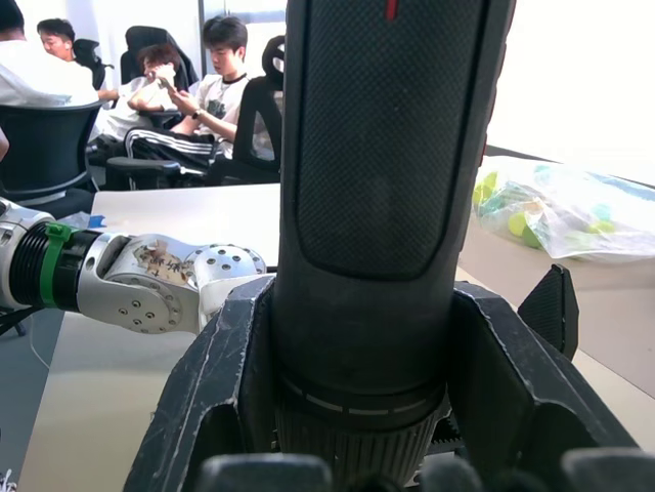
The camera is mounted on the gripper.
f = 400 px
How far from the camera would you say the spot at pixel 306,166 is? 6.2 centimeters
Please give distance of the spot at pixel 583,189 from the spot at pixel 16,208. 75.1 centimeters
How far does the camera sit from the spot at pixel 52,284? 24.8 centimeters
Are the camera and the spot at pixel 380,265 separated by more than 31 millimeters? Yes
